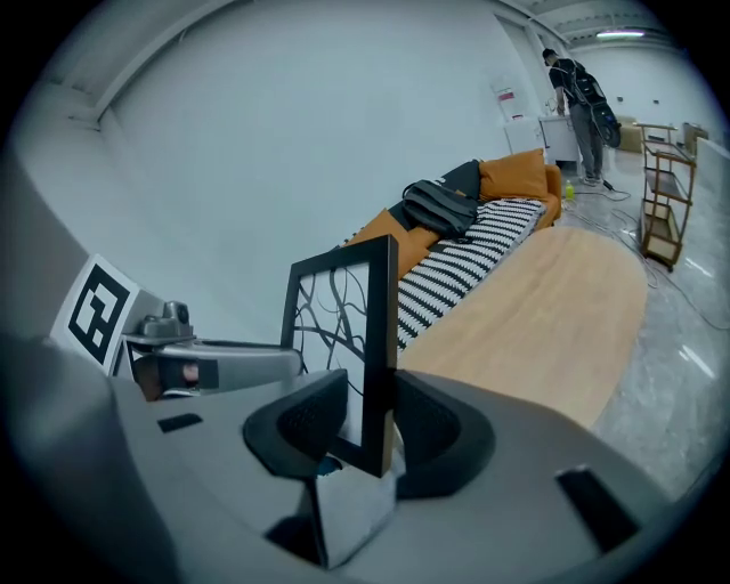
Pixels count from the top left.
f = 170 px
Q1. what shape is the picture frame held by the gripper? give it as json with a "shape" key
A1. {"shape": "rectangular"}

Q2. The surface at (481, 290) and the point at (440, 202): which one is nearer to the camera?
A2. surface at (481, 290)

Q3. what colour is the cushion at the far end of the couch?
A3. it's orange.

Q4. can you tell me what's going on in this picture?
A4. a gripper is holding a black picture frame in front of a couch and a table, with someone standing further back in a big room.

